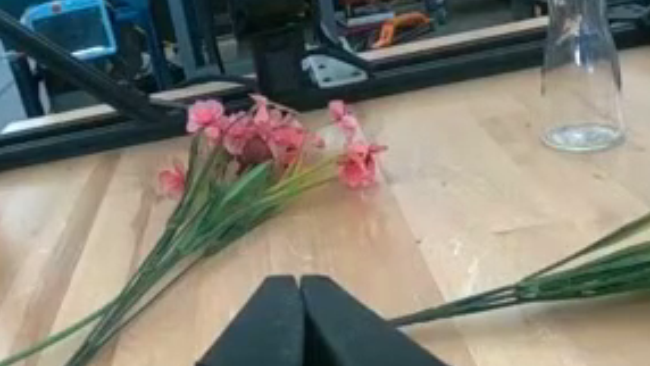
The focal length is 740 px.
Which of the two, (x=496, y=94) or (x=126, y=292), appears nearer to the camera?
(x=126, y=292)

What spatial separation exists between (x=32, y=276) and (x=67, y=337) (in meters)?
0.097

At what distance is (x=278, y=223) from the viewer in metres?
0.532

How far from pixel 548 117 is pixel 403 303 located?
22.8cm

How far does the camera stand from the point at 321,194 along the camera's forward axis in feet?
1.870

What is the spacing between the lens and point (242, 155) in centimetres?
59.3

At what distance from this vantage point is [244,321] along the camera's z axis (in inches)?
3.42

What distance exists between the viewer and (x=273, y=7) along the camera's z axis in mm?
699

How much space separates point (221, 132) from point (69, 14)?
2.241 metres

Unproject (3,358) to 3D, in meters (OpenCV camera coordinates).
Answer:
(-0.194, 0.106, 0.422)

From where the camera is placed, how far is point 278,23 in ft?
2.357

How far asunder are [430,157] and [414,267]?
0.160 meters

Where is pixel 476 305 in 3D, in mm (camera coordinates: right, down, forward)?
(79, 66, 405)

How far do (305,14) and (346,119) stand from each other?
167 mm

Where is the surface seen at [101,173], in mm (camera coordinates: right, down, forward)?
(-213, -9, 674)

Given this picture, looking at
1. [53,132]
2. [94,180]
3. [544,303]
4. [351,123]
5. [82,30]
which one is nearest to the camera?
[544,303]

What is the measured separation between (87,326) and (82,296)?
0.037 meters

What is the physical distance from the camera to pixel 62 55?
693mm

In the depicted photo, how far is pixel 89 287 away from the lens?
485 millimetres

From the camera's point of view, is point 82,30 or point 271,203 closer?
point 271,203

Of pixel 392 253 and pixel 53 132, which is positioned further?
pixel 53 132

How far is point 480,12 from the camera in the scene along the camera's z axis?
138.30 inches

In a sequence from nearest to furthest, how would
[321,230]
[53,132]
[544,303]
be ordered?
[544,303], [321,230], [53,132]
